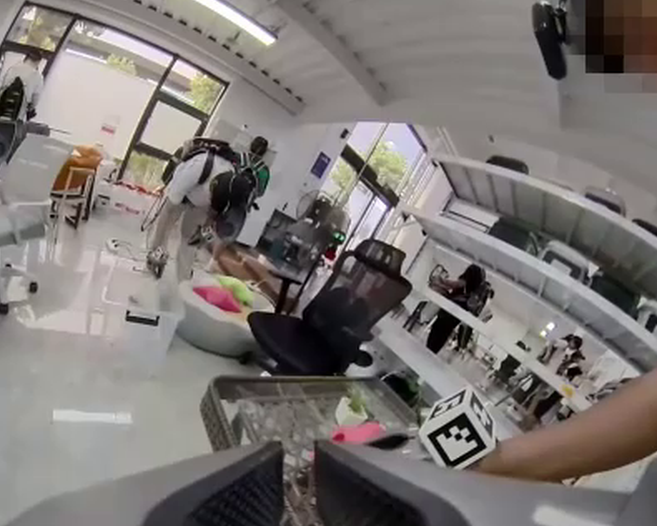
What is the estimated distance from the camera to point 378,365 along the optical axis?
1734 mm

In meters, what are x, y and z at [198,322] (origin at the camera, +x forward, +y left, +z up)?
(1.418, 0.815, -0.347)

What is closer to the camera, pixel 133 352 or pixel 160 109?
pixel 133 352

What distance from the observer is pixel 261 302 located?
2255 mm

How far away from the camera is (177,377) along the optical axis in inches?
43.50

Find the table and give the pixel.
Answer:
[266, 400]

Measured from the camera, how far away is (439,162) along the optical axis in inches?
68.22

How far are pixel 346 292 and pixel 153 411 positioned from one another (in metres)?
1.239

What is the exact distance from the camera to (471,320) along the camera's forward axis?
1.244 metres

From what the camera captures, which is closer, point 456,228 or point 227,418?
point 227,418

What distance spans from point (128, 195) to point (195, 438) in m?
3.492

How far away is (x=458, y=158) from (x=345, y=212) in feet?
13.277

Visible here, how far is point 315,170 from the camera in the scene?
5018 millimetres

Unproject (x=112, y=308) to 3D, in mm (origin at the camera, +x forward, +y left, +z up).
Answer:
(976, 1069, -176)

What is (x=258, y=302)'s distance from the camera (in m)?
2.223

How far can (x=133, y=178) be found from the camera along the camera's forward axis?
3344 millimetres

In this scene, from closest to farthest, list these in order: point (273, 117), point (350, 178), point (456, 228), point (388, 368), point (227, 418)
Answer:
point (227, 418)
point (456, 228)
point (388, 368)
point (273, 117)
point (350, 178)

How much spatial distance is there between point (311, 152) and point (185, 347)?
14.371 ft
